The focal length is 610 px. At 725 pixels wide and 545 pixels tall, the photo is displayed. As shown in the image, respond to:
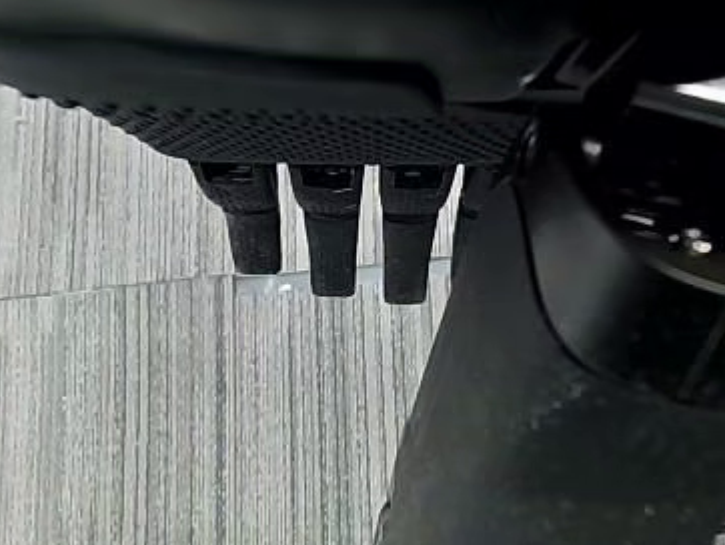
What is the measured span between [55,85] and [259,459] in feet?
1.553

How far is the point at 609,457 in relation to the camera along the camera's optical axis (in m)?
0.068

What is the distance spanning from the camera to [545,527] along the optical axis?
76 mm

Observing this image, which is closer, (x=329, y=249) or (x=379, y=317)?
(x=329, y=249)

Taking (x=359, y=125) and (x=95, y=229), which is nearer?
(x=359, y=125)

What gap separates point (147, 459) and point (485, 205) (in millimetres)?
524

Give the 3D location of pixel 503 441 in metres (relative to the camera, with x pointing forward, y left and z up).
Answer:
(0.074, -0.017, -0.021)

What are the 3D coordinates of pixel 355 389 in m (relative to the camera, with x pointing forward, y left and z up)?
(0.493, 0.005, -0.095)

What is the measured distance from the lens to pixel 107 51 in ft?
0.201

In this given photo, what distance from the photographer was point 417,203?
5.13 inches

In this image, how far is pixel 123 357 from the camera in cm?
54.6

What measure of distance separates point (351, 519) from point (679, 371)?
0.459 m

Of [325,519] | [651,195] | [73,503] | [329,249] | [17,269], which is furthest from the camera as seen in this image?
[17,269]

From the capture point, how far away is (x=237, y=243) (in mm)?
152

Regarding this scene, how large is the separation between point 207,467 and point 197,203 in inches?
9.06

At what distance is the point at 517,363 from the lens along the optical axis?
69 mm

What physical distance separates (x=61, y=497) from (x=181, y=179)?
29.9cm

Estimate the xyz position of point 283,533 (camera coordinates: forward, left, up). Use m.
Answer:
(0.490, 0.063, -0.210)

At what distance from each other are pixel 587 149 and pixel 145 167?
0.563m

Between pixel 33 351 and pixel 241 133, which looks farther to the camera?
pixel 33 351

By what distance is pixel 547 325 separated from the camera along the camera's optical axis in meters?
0.065

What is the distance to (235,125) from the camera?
0.077m

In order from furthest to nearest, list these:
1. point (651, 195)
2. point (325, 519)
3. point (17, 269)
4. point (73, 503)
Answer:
point (17, 269), point (73, 503), point (325, 519), point (651, 195)
